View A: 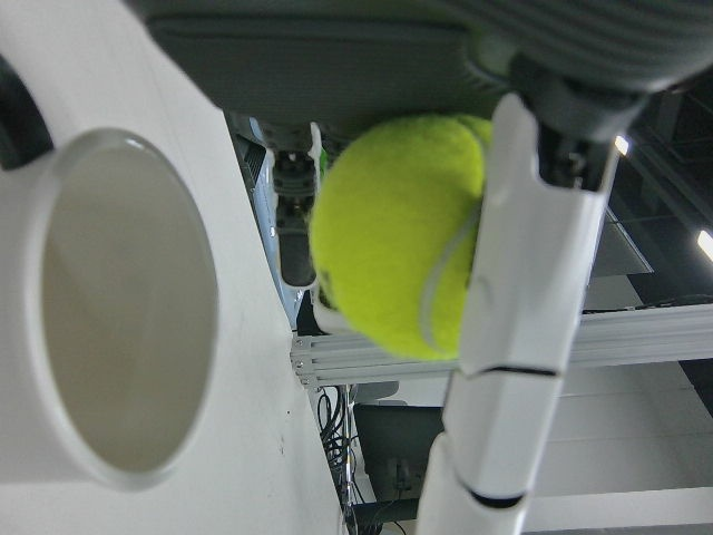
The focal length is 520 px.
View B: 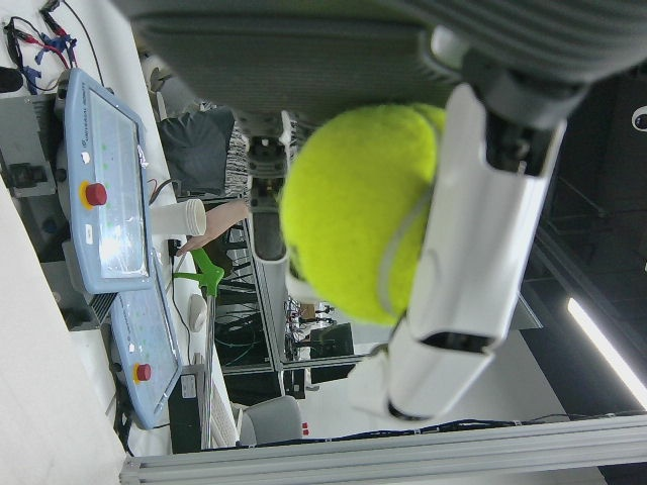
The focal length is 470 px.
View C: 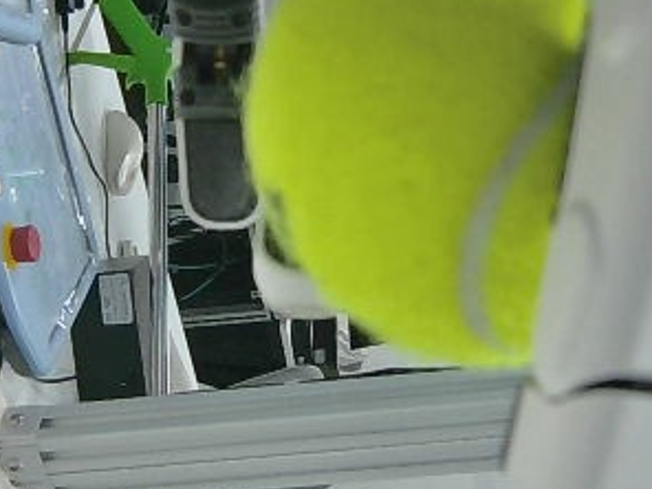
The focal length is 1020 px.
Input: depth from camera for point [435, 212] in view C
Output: 4.0 inches
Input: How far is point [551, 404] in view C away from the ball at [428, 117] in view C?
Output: 1.2 inches
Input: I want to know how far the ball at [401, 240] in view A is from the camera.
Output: 3.9 inches
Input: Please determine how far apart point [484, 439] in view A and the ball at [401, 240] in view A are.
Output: 1.5 inches
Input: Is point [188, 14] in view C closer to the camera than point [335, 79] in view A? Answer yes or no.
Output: no
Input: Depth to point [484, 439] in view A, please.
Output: 3.4 inches
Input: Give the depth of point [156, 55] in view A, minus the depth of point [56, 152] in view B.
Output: -9.5 inches
